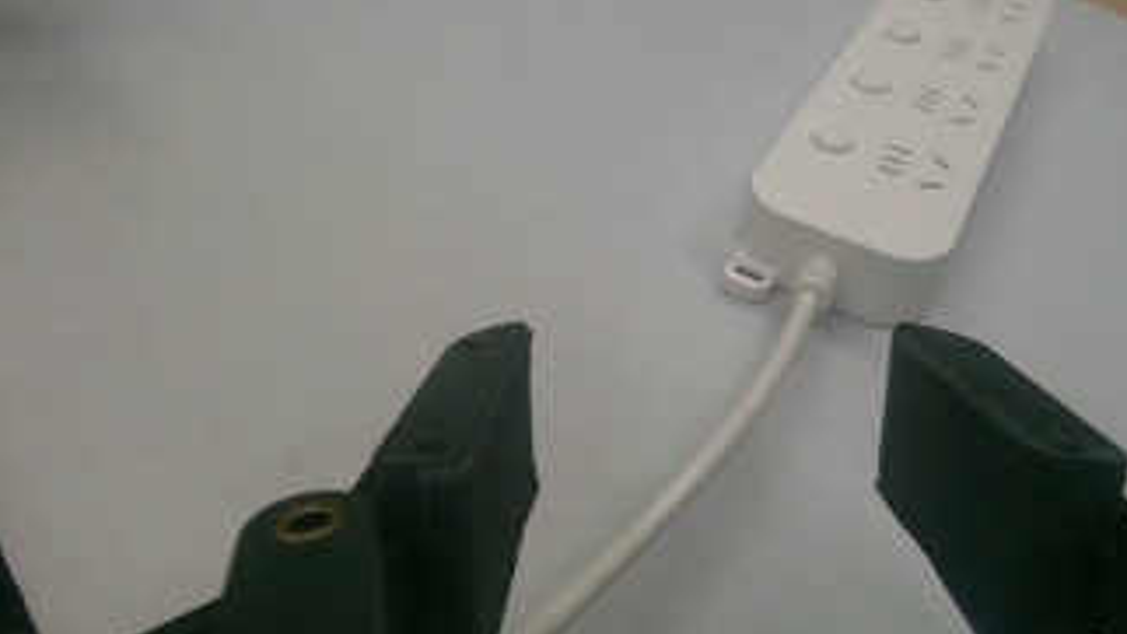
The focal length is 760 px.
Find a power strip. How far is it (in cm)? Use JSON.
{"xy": [866, 180], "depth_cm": 24.3}
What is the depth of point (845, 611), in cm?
18.7
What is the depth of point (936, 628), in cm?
18.5
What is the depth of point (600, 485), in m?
0.208
